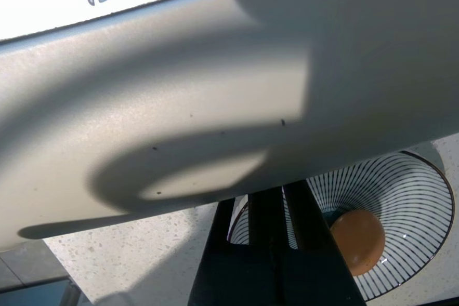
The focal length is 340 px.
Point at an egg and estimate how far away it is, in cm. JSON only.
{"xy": [357, 241], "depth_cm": 25.5}
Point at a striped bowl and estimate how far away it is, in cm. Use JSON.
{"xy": [419, 197], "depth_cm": 26.6}
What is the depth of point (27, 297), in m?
1.43
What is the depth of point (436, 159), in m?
0.27
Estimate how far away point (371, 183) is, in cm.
26.2
